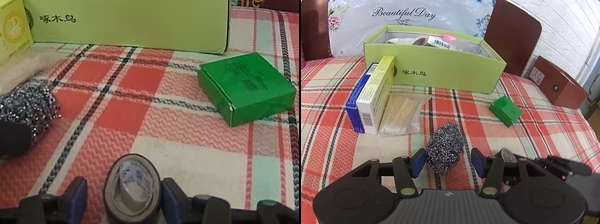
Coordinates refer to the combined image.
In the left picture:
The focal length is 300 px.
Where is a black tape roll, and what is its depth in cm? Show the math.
Position in the image: (132, 196)
Endpoints: (102, 195), (161, 198)
Size in pixels = sqrt((161 - 102)^2 + (198 - 195)^2) = 59 px
True size: about 2.6 cm
Distance from the camera = focal length * true size / size in pixels = 300 * 2.6 / 59 = 13.2 cm
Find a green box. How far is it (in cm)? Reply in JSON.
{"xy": [134, 11], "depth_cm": 27.8}
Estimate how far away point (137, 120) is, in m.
0.22
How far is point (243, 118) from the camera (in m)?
0.20
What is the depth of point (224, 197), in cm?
16.3
